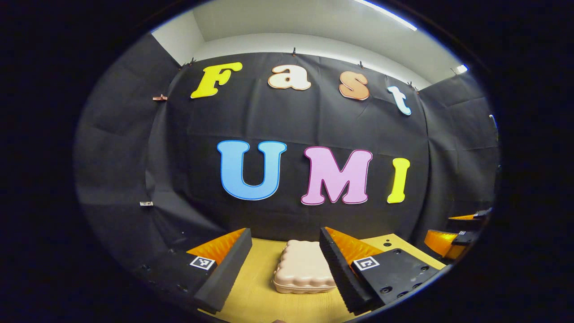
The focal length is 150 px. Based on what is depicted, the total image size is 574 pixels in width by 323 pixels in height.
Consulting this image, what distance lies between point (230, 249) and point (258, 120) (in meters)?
0.55

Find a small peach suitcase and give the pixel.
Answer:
(304, 268)

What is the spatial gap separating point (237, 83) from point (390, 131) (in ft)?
2.41

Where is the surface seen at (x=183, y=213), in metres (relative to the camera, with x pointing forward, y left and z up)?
(0.545, 0.536, -0.282)

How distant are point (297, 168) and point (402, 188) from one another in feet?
1.73

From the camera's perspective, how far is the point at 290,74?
0.53 m

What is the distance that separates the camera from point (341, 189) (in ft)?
1.81

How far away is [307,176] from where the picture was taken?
555 millimetres

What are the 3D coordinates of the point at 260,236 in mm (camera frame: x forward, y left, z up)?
(587, 136, -379)

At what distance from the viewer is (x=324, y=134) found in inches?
21.66

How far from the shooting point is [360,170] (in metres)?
0.54

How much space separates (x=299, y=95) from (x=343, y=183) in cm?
44.1

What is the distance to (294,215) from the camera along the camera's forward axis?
576 millimetres

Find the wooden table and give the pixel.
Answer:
(255, 287)

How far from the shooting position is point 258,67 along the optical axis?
533 millimetres

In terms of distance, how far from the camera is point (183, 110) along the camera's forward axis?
0.55m
